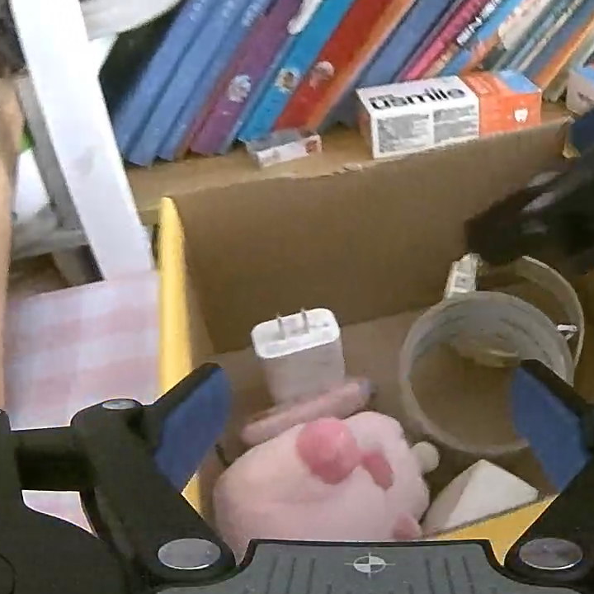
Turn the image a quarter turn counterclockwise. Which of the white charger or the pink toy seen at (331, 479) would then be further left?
the white charger

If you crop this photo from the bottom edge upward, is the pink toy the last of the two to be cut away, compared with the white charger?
no

